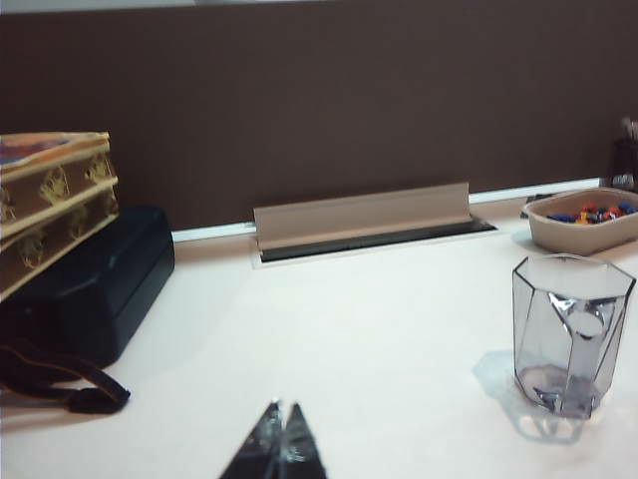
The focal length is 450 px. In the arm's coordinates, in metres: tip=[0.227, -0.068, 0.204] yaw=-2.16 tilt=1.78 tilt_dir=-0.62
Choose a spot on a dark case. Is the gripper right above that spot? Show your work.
Dark case: pixel (95, 289)
Where the gripper would land: below the picture
Error right in the picture ≈ -0.211 m
Error up in the picture ≈ 0.301 m
Picture right, in the arm's axes = (cos(yaw), sin(yaw)) = (cos(-2.16), sin(-2.16)) = (-0.556, -0.831)
Picture up, in the arm's axes = (-sin(yaw), cos(yaw)) = (0.831, -0.556)
Move = error right × picture right + error up × picture up = -0.211 × (-0.556, -0.831) + 0.301 × (0.831, -0.556) = (0.367, 0.008) m
Target = tip + move = (0.227, -0.068) + (0.367, 0.008) = (0.594, -0.060) m
Distance to move = √(0.367² + 0.008²) = 0.367 m
Lined up (within 0.02 m)? 0.367 ≥ 0.02, so no
